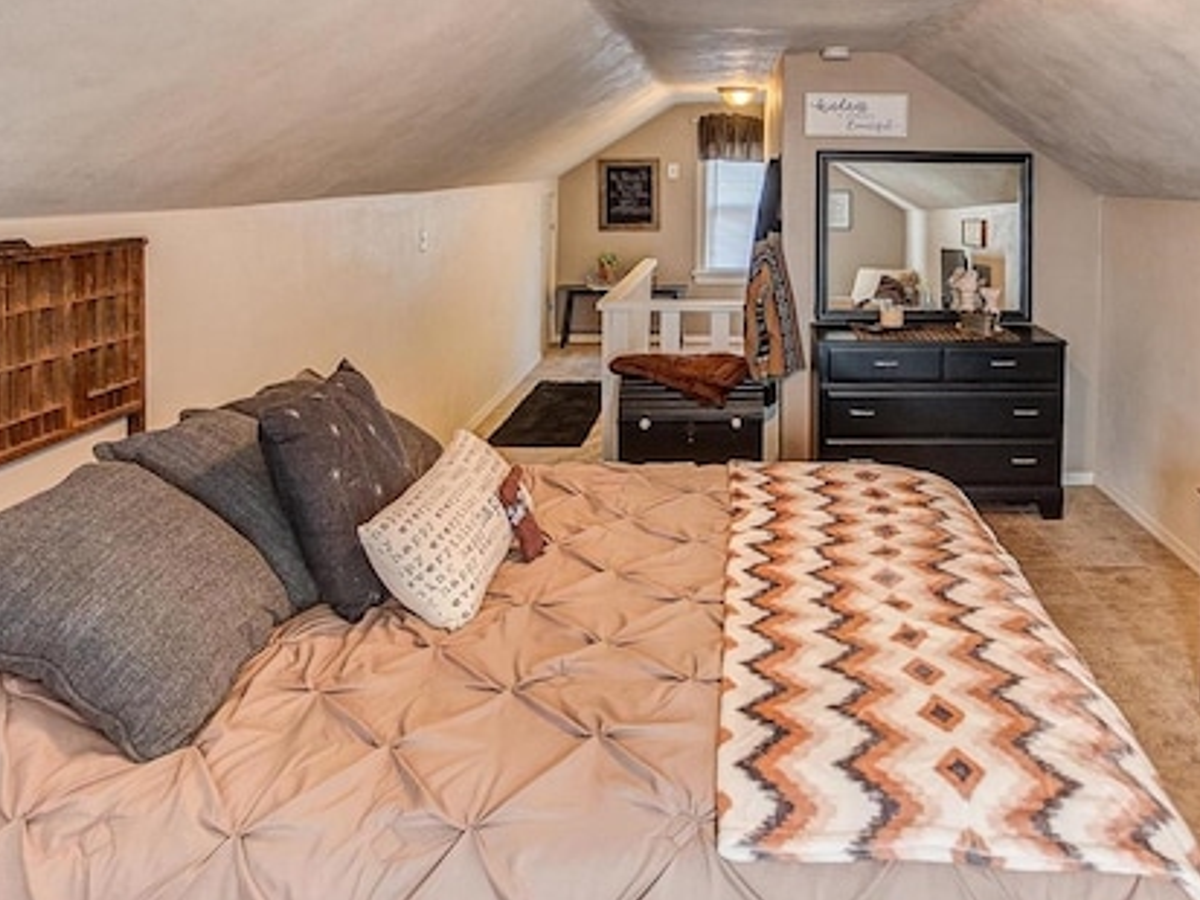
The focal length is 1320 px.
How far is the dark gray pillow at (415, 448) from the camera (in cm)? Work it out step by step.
Edges: (392, 410), (418, 478)
Actual size ≈ 16.9 cm
Size in pixels = √((418 − 392)² + (478 − 410)²) = 73 px
Depth = focal length × actual size / size in pixels = 1320 × 16.9 / 73 = 305.6 cm
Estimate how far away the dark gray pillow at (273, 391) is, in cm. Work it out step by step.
Edges: (235, 412), (323, 375)
Actual size ≈ 19.5 cm
Size in pixels = √((323 − 235)² + (412 − 375)²) = 95 px
Depth = focal length × actual size / size in pixels = 1320 × 19.5 / 95 = 270.9 cm
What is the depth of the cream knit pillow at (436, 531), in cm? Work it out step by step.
Edges: (383, 585), (509, 464)
Actual size ≈ 31.8 cm
Size in pixels = √((509 − 383)² + (585 − 464)²) = 175 px
Depth = focal length × actual size / size in pixels = 1320 × 31.8 / 175 = 239.9 cm
